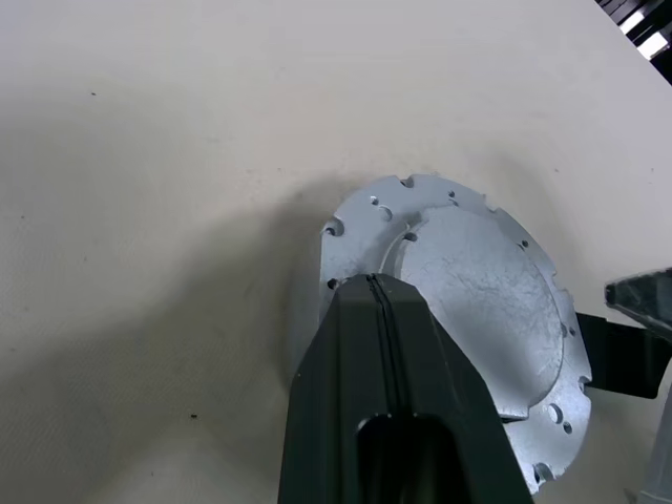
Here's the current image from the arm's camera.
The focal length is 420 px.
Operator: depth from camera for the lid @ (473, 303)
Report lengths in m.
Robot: around 0.111m
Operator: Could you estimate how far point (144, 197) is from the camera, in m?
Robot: around 0.121m
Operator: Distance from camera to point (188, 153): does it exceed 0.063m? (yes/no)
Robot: yes
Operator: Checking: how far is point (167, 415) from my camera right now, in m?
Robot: around 0.103m
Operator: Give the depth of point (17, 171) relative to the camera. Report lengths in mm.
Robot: around 108mm
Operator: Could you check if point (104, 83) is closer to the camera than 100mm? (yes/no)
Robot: no
